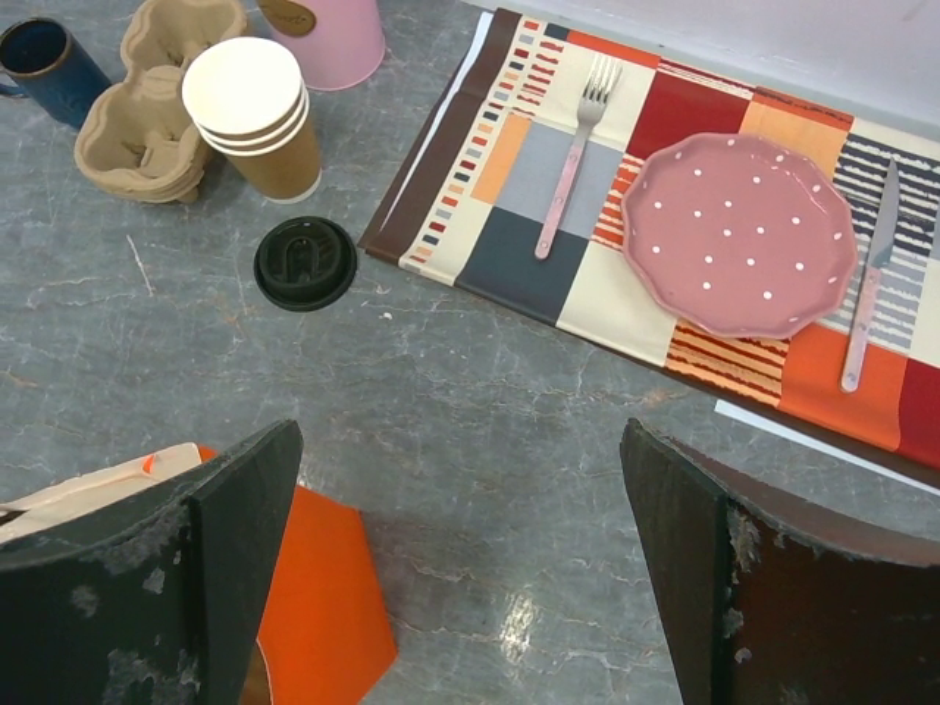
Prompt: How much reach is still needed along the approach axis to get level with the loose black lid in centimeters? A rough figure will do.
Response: 30

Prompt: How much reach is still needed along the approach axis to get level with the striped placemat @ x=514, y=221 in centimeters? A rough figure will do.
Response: 34

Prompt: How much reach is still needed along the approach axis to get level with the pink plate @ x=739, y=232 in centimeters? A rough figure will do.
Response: 32

